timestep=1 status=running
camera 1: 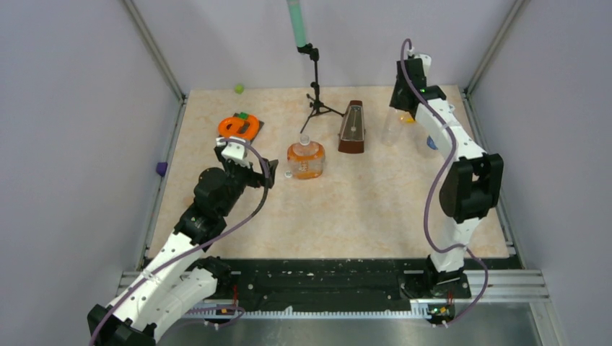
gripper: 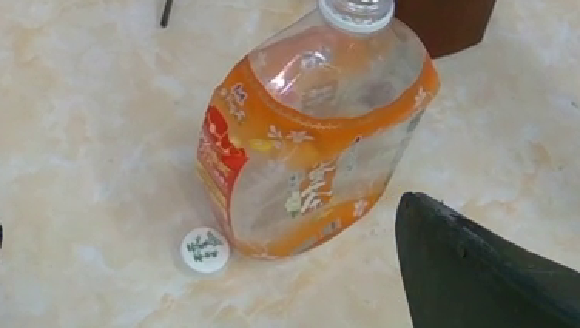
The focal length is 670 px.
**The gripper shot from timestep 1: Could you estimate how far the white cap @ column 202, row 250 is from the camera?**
approx. 15.6 inches

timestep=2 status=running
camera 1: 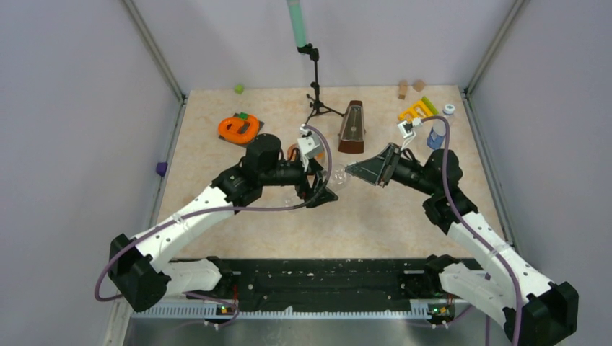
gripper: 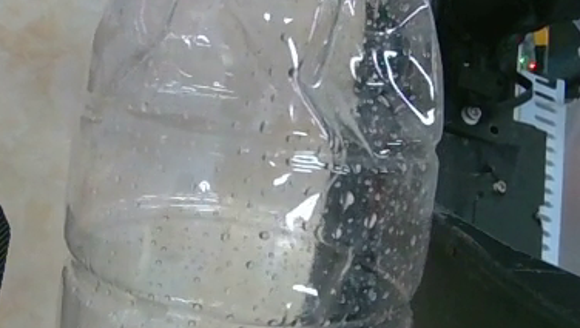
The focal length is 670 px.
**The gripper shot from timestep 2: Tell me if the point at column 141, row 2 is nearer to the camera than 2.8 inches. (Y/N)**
N

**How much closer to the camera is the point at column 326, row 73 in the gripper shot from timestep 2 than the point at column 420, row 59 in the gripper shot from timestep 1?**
8.9 inches

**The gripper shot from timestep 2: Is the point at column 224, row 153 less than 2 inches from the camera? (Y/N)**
N

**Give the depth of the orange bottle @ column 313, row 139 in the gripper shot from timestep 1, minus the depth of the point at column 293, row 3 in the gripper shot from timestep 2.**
8.1 inches

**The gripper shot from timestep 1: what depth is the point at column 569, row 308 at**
approx. 3.7 inches

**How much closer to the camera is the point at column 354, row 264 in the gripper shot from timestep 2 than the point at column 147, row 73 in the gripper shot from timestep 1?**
14.5 inches

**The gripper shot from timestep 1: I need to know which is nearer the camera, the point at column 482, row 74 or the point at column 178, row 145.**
the point at column 178, row 145

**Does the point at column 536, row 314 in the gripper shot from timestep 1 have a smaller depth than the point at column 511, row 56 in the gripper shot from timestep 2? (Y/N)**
Y

